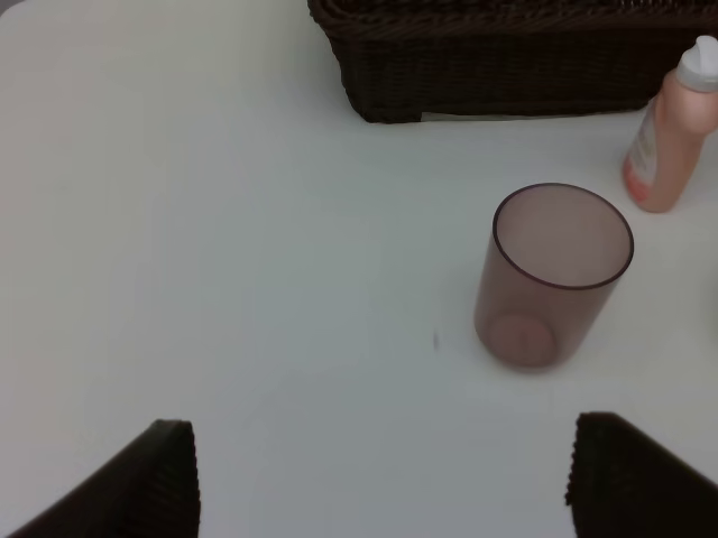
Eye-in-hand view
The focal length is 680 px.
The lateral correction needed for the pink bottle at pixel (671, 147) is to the right.
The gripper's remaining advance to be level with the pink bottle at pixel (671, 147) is 328 mm.
